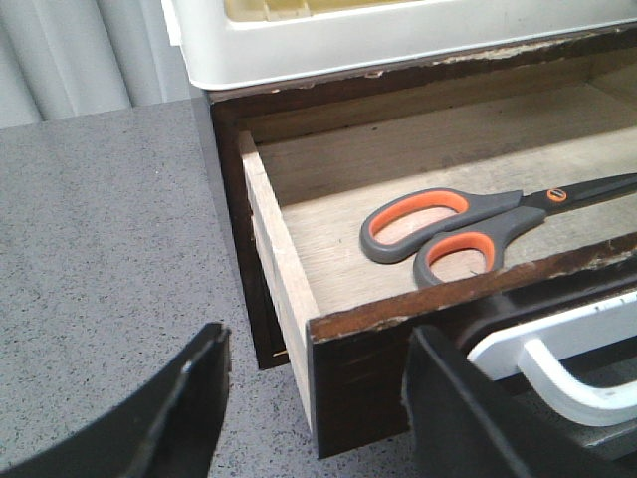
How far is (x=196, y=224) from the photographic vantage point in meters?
0.502

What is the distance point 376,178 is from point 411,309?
7.12 inches

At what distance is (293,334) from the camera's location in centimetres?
18.4

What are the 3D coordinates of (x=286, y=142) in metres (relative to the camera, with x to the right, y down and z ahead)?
(-0.024, -0.053, 0.349)

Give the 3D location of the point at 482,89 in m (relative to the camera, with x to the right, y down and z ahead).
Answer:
(0.127, -0.100, 0.383)

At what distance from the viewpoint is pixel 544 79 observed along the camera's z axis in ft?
1.318

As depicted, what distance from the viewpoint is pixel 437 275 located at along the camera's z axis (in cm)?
26.5

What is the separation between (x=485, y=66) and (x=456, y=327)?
169 mm

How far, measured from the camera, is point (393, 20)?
0.801 feet

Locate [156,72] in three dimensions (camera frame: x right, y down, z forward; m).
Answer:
(-0.240, -0.214, 0.725)

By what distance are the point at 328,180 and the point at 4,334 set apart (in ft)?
0.972

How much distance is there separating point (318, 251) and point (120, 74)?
1.853 feet

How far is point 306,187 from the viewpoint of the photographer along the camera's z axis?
31.9cm

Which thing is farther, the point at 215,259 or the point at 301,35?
the point at 215,259

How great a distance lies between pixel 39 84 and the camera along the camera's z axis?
695 mm

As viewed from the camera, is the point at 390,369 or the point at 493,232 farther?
the point at 493,232

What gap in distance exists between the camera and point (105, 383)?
0.356 m

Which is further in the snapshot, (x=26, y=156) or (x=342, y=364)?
(x=26, y=156)

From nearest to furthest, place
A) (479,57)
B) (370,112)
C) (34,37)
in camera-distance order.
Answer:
(479,57)
(370,112)
(34,37)

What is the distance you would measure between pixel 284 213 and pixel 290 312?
0.133 meters

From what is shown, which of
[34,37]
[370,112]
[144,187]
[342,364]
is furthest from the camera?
[34,37]

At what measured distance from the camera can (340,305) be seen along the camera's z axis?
25.1 centimetres

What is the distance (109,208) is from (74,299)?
0.134 m
